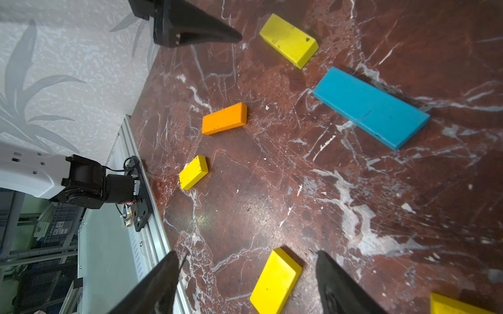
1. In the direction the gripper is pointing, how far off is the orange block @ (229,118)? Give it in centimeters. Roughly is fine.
Around 20 centimeters to go.
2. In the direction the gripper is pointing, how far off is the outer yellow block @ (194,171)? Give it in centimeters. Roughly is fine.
Around 19 centimeters to go.
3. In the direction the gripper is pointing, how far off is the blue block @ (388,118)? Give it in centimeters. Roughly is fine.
Around 8 centimeters to go.
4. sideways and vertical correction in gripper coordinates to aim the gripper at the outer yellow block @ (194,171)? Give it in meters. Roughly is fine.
You'd move 0.09 meters left and 0.06 meters down.
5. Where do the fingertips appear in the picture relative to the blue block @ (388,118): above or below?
In the picture, the fingertips are below the blue block @ (388,118).
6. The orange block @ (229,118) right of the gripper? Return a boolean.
false
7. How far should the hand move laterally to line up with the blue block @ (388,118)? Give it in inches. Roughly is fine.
It's 4 inches right.
